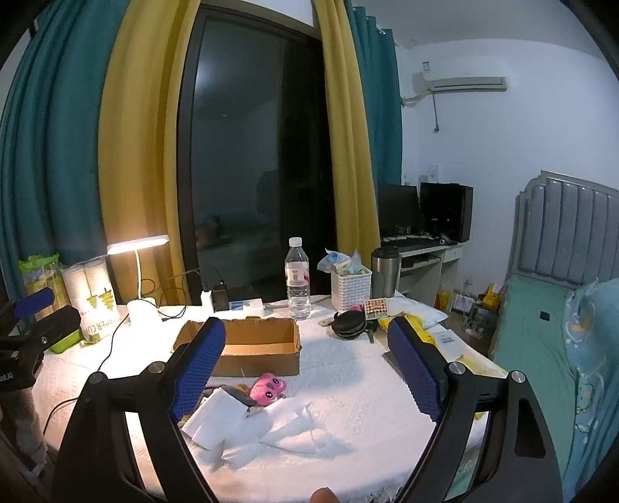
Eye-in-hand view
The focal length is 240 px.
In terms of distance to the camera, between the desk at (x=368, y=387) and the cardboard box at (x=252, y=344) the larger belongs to the cardboard box.
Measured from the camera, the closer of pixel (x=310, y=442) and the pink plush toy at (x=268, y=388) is pixel (x=310, y=442).
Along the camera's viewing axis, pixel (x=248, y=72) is 94.2 cm out.
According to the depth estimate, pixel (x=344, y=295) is 65.5 cm from the camera.
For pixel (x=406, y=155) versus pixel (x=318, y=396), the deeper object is pixel (x=406, y=155).
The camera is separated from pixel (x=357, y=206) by 120.5 cm.
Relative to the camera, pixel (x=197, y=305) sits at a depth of 95.1 cm.
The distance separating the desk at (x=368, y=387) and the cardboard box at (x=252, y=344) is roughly 28.6 cm.
